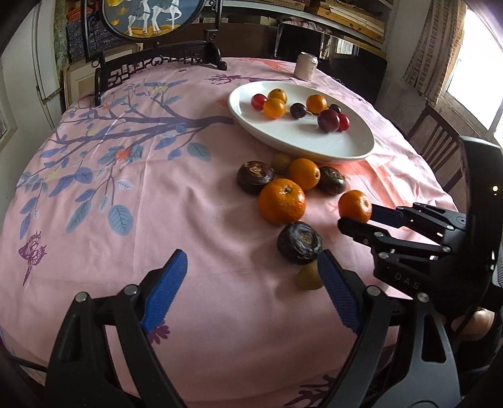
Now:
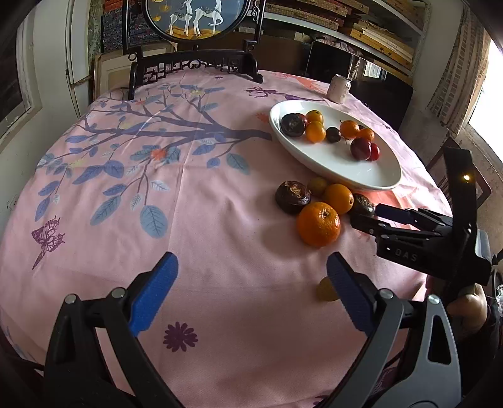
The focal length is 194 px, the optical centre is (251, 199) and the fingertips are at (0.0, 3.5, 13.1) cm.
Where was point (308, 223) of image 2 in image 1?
[269, 201]
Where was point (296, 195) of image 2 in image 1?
[256, 174]
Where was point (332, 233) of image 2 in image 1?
[296, 210]
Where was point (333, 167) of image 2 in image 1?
[297, 142]
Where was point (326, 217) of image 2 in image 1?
[287, 193]
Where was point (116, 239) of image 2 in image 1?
[89, 243]
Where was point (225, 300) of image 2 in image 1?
[193, 289]
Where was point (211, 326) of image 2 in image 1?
[181, 316]
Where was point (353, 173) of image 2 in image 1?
[321, 146]
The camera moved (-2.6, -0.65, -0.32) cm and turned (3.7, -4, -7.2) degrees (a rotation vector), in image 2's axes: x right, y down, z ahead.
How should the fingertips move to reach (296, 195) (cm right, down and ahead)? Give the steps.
Match in image 1: (256, 174)
Lens distortion: small
Without the rotation = (256, 174) rotated by (-3.7, 4, 7.2) degrees = (272, 188)
Shift in x = 272 - 296 = -24 px
Pixels from centre = 272 - 251 = 21 px
Depth = (focal length · move right - pixels from centre · move ahead) / shift = (194 · (-2.6) - 21 · (-0.32)) / (-24) = (-504.4 - (-6.72)) / (-24) = -497.68 / (-24) = 20.7 cm
Right of the camera = (x - centre x) · depth / focal length = (296 - 251) · 20.7 / 194 = 4.8 cm
Down from the camera = (y - centre y) · depth / focal length = (195 - 199) · 20.7 / 194 = -0.4 cm
From the fingertips = (right, down, depth) - fingertips = (4.8, -0.4, 20.7) - (0.0, 3.5, 13.1) = (4.8, -3.9, 7.6) cm
Between the fingers? no
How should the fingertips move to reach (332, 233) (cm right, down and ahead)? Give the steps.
Match in image 1: (296, 210)
Lens distortion: too large to triangulate
Estimated depth ≈ 16.7 cm
Right of the camera ≈ 7.5 cm
Down from the camera ≈ 3.3 cm
From the fingertips = (right, down, depth) - fingertips = (7.5, 3.3, 16.7) - (0.0, 3.5, 13.1) = (7.5, -0.2, 3.6) cm
Between the fingers? no
